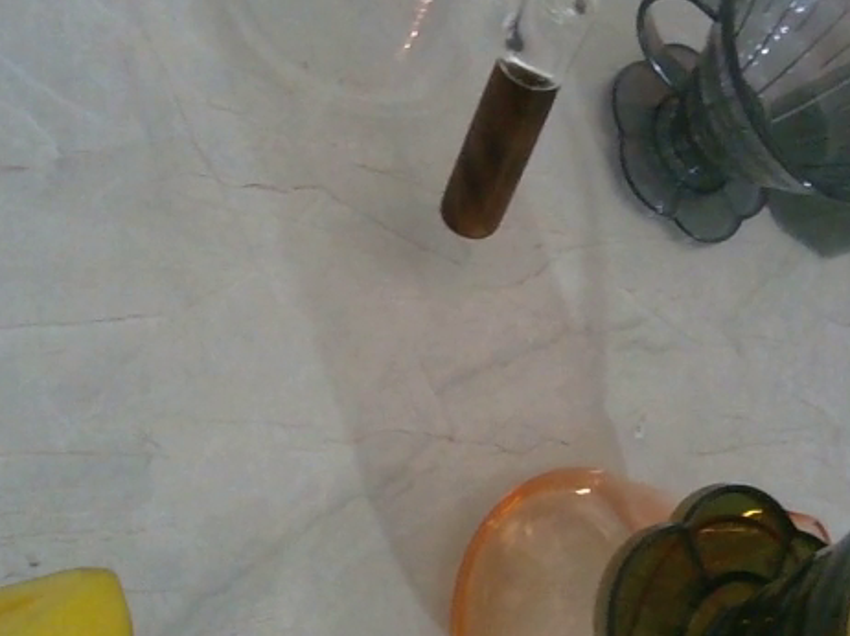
Question: Would you disagree or agree that, from the camera's view, the olive-green dripper is not on the gripper's right?
A) agree
B) disagree
Answer: B)

Question: If the photo were cut along a vertical line running between the brown handle and the olive-green dripper, which piece would hold the olive-green dripper, the right or left one?
A) right
B) left
Answer: A)

Question: With depth measured from the camera, does `depth(the olive-green dripper) < depth(the brown handle)` hold?
A) yes
B) no
Answer: A)

